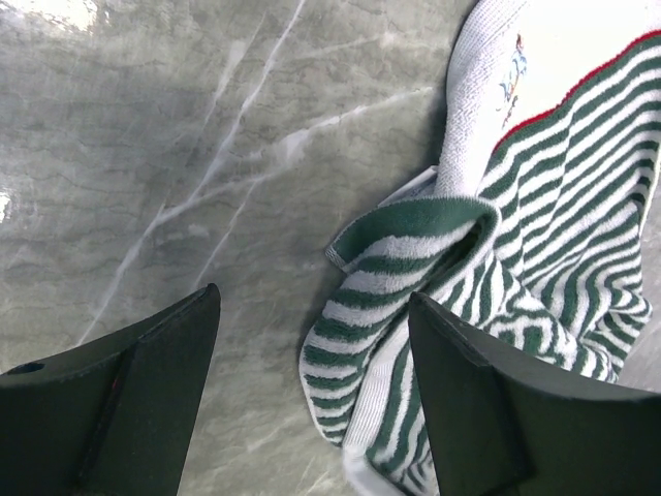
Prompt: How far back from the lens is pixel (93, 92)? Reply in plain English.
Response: Depth: 13.7 cm.

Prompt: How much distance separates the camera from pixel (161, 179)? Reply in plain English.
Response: Its depth is about 15.8 cm.

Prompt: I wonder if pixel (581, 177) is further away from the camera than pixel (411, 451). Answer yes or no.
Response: Yes

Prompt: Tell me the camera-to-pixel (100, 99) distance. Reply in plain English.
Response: Estimated at 13.9 cm.

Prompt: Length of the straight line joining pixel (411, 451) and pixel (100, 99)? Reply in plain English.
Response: Approximately 25.2 cm.

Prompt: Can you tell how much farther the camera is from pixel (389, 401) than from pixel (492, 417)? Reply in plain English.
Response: Something like 15.6 cm.

